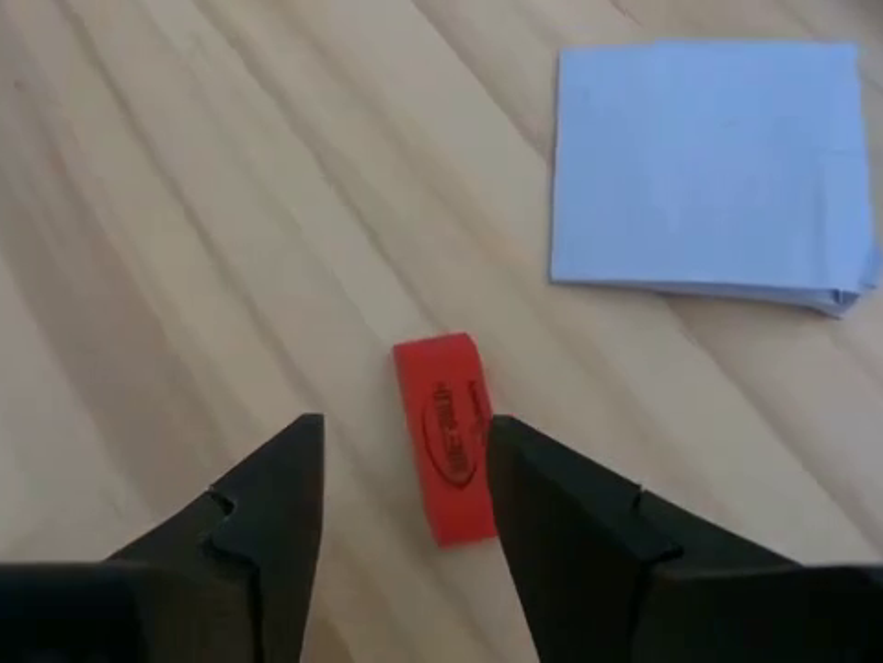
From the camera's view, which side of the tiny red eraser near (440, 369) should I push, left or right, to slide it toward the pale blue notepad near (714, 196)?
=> left
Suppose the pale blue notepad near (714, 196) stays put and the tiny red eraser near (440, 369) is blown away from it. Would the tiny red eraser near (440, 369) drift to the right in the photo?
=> no
